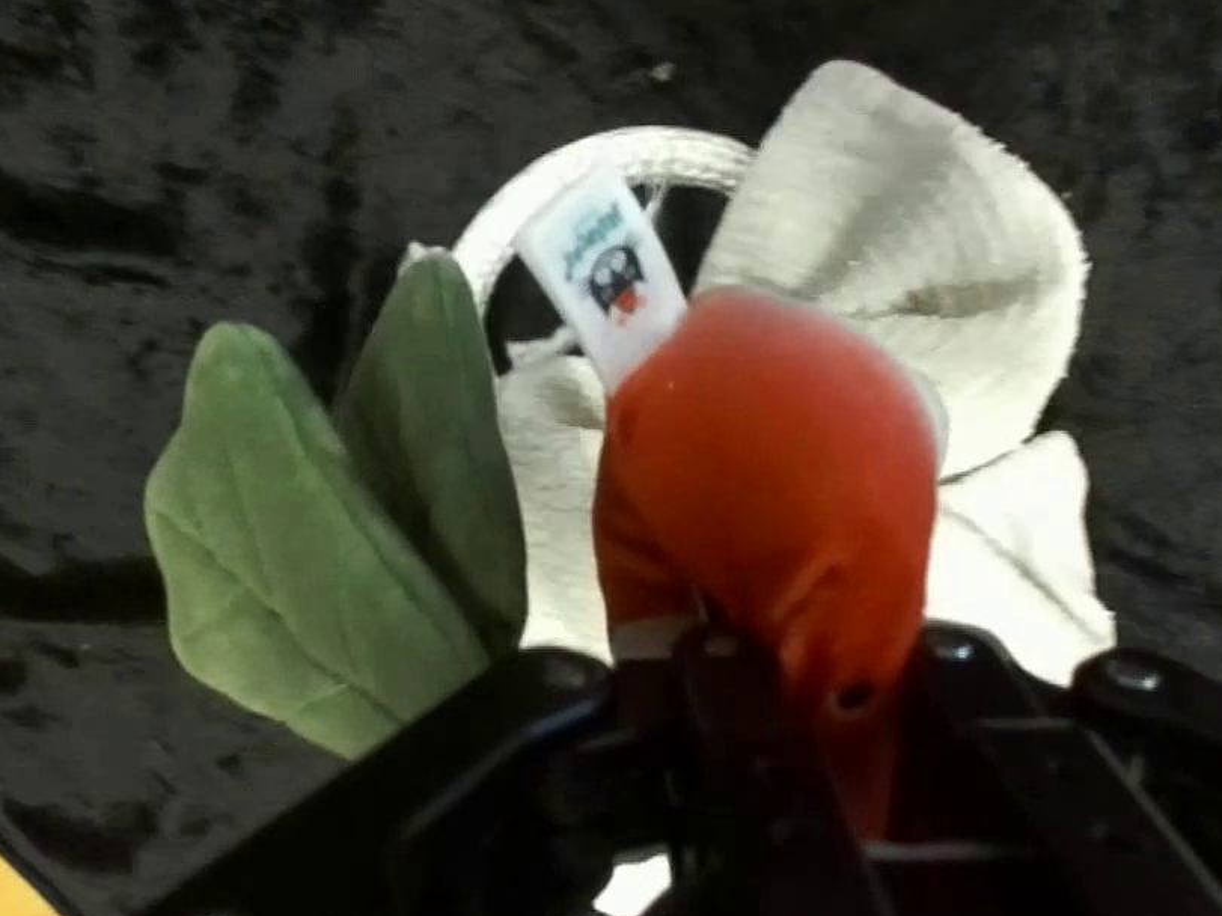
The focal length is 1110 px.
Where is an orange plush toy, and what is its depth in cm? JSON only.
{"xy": [770, 458], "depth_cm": 13.3}
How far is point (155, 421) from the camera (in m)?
0.316
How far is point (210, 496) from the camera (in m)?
0.198
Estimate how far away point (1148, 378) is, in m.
0.300
